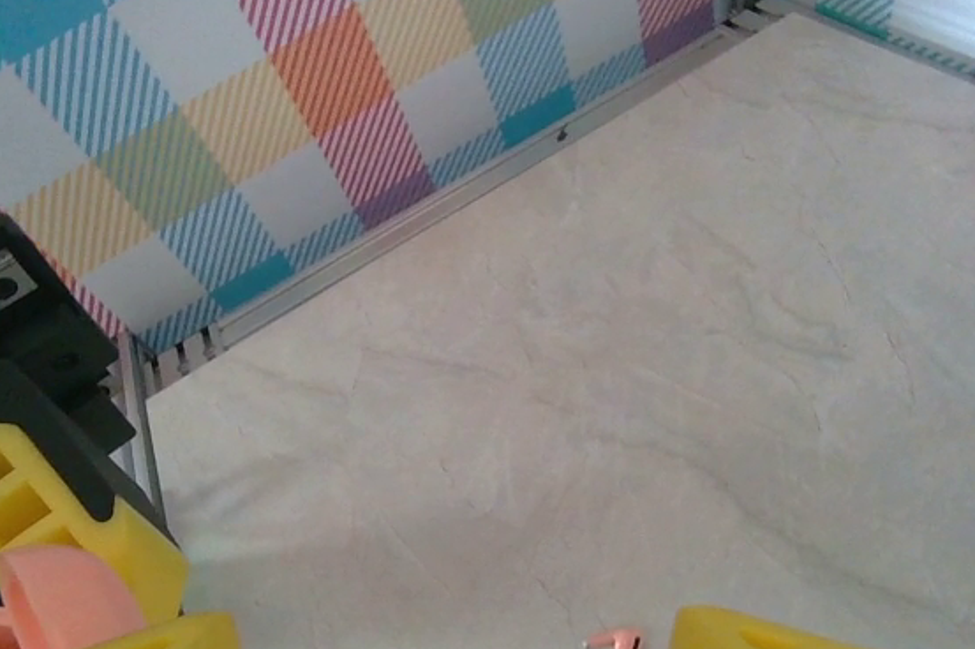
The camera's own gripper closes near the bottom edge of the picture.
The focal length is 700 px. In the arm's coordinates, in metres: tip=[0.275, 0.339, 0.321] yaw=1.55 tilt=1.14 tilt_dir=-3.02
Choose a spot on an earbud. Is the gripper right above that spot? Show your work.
Earbud: at (623, 639)
Where the gripper would land: below the picture
Error right in the picture ≈ 0.008 m
Error up in the picture ≈ 0.090 m
Picture right, in the arm's axes = (cos(yaw), sin(yaw)) = (cos(1.55), sin(1.55)) = (0.021, 1.000)
Picture up, in the arm's axes = (-sin(yaw), cos(yaw)) = (-1.000, 0.021)
Move = error right * picture right + error up * picture up = 0.008 * (0.021, 1.000) + 0.090 * (-1.000, 0.021) = (-0.090, 0.010) m
Goal = tip + move = (0.275, 0.339) + (-0.090, 0.010) = (0.185, 0.349) m
Distance to move = sqrt((-0.090)^2 + 0.010^2) = 0.091 m
Lined up (within 0.02 m)? 0.091 >= 0.02, so no
